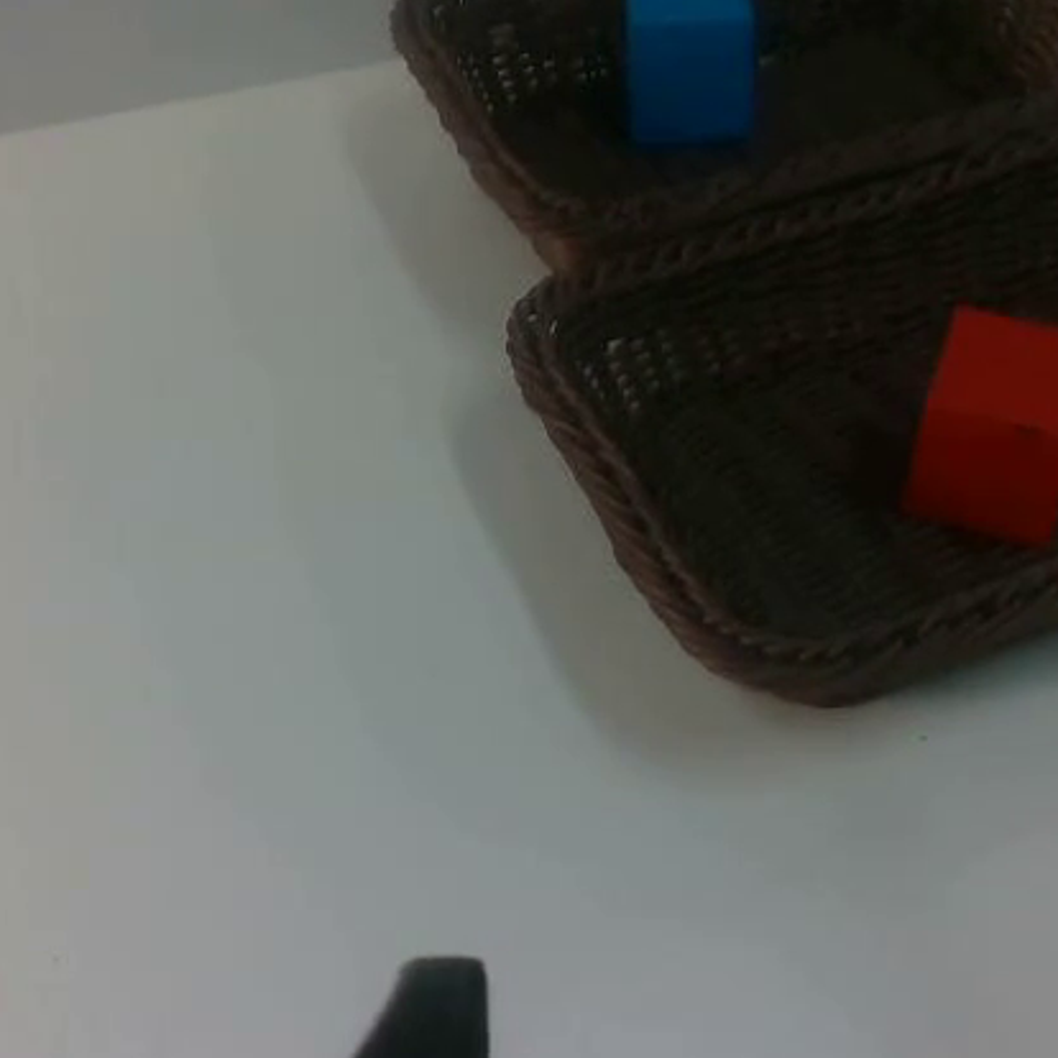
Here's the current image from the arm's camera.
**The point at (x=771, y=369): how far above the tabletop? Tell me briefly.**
Relative to the tabletop, the height of the point at (x=771, y=369) is 0.017 m.

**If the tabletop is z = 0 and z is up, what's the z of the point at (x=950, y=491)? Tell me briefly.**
Relative to the tabletop, the height of the point at (x=950, y=491) is 0.030 m.

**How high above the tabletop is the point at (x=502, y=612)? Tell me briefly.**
The point at (x=502, y=612) is 0.000 m above the tabletop.

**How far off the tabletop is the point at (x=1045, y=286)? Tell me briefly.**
Measured up from the tabletop, the point at (x=1045, y=286) is at 0.017 m.

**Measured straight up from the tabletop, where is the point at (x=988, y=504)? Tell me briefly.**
The point at (x=988, y=504) is 0.028 m above the tabletop.

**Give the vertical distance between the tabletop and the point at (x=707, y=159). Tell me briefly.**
Measured up from the tabletop, the point at (x=707, y=159) is at 0.018 m.

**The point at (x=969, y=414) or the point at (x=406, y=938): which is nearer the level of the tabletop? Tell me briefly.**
The one that's lower is the point at (x=406, y=938).

